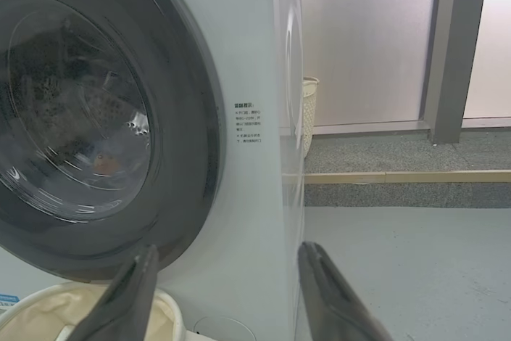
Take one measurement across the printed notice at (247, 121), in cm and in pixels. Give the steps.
Physical span ≈ 4.6 cm
Edge pixels: (246, 102), (249, 142)
Span in pixels = √((249 − 246)² + (142 − 102)²) = 40 px
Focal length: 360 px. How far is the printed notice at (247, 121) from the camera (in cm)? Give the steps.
Distance from the camera = focal length × physical span / span in pixels = 360 × 4.6 / 40 = 41.4 cm
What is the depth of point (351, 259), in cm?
89.1
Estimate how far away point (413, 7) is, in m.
1.113
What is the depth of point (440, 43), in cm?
108.8
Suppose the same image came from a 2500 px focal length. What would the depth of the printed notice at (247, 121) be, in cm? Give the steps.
Distance from the camera = focal length × physical span / span in pixels = 2500 × 4.6 / 40 = 287.5 cm
